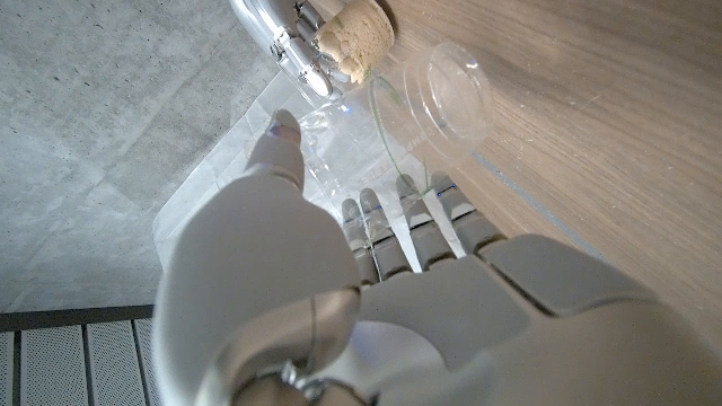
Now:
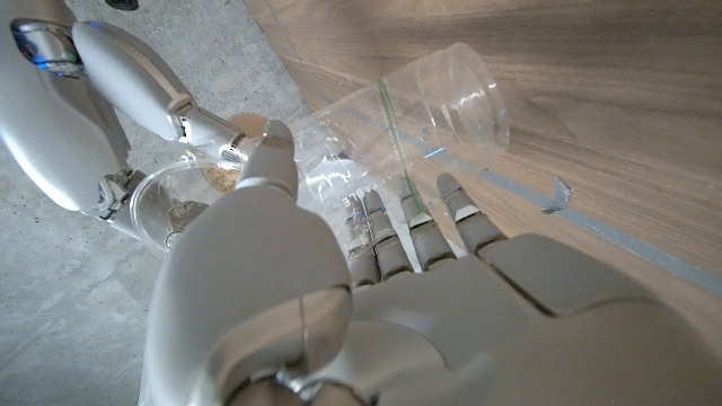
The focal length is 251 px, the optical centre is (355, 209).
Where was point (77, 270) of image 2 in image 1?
[69, 176]
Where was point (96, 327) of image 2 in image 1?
[102, 224]
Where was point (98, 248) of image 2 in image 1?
[83, 156]
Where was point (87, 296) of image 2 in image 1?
[86, 198]
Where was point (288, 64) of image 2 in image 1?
out of view
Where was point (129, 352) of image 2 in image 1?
[136, 242]
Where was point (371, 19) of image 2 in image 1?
out of view
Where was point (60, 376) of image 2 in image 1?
[82, 262]
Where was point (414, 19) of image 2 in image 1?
out of view
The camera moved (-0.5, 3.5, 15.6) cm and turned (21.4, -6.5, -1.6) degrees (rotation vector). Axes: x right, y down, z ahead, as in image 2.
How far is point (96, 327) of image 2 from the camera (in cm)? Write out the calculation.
In image 1: (102, 224)
Lens distortion: small, but non-square pixels can throw off triangulation
Depth ≈ 88.2 cm
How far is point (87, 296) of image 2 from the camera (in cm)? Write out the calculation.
In image 1: (86, 198)
Lens distortion: small, but non-square pixels can throw off triangulation
Depth ≈ 82.3 cm
